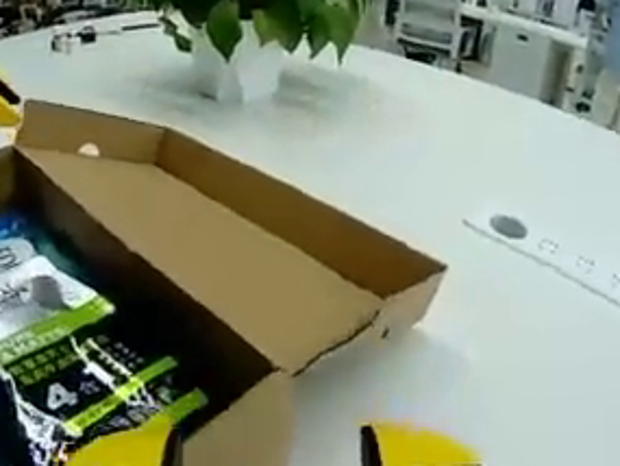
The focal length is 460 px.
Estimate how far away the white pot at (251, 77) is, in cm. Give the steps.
Physical span ≈ 13.8 cm
Edge pixels: (195, 69), (284, 57)
Span in the image = √((284 − 195)² + (69 − 57)²) = 90 px
Distance from the camera = focal length × physical span ÷ span in the image = 460 × 13.8 ÷ 90 = 70.5 cm
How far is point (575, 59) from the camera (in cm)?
237.0
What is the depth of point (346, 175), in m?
0.487
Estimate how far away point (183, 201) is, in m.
0.352
